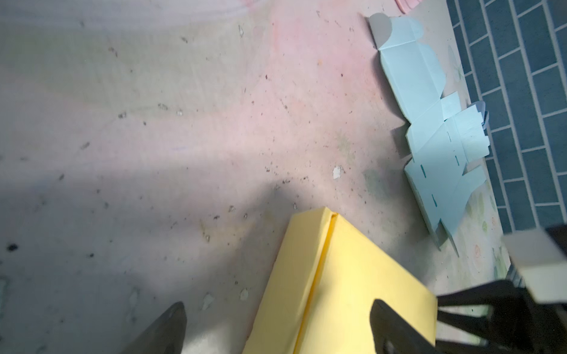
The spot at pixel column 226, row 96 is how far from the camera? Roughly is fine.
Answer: 15 centimetres
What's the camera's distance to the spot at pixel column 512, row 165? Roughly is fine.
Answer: 54 centimetres
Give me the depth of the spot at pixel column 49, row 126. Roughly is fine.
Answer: 9 centimetres
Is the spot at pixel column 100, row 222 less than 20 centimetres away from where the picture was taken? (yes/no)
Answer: Yes
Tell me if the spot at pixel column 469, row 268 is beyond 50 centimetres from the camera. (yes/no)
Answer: No
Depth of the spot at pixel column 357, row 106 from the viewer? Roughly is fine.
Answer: 24 centimetres
